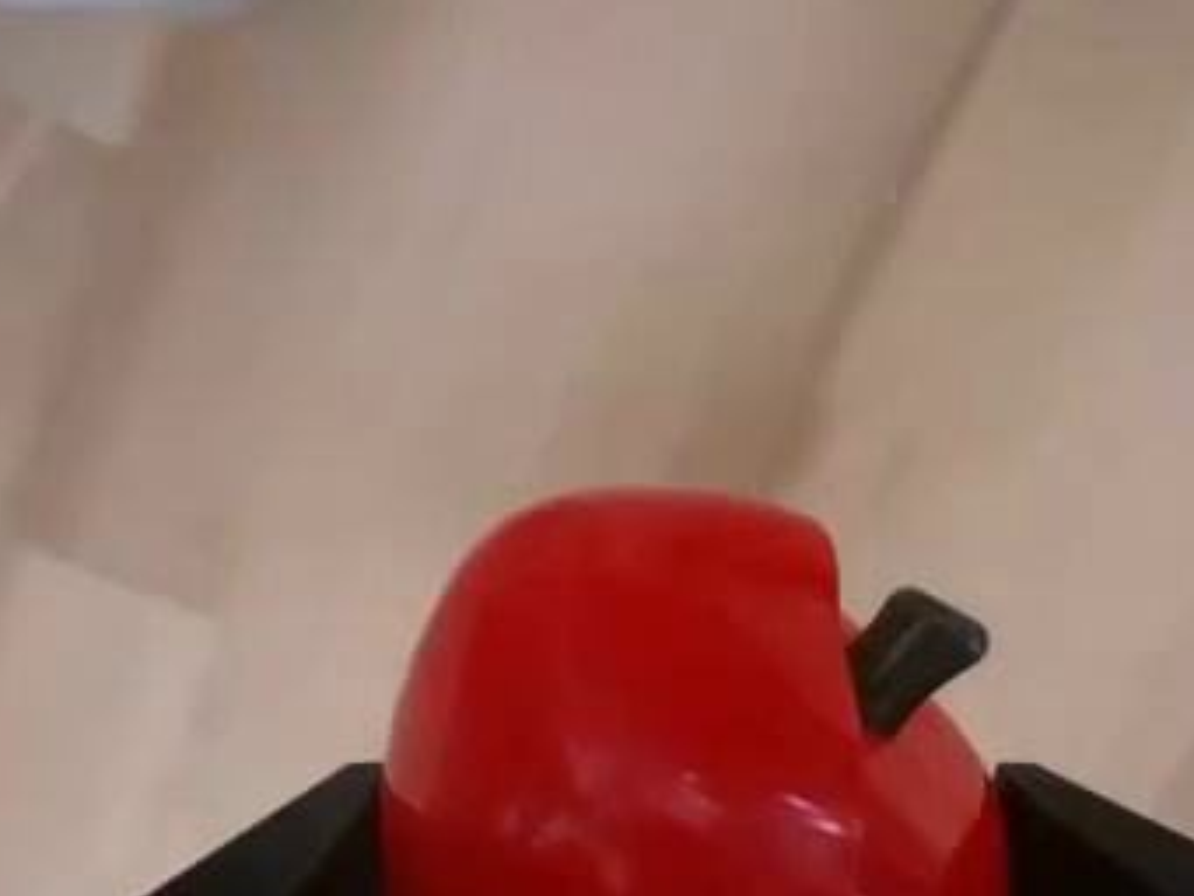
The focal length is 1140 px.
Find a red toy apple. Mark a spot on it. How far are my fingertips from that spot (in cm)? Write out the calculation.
Where the fingertips would meet: pixel (719, 812), depth ≈ 10.9 cm
Red toy apple: pixel (698, 838), depth ≈ 8.5 cm
Ahead = object depth - fingertip depth = 8.5 - 10.9 = -2.4 cm
Right of the fingertips ≈ -0.4 cm
Down from the fingertips ≈ -0.2 cm
Total distance = sqrt(ahead^2 + right^2 + down^2) = sqrt((-2.4)^2 + (-0.4)^2 + (-0.2)^2) = 2.4 cm
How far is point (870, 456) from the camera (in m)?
0.231
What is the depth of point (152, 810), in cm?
24.2
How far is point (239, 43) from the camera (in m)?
0.206
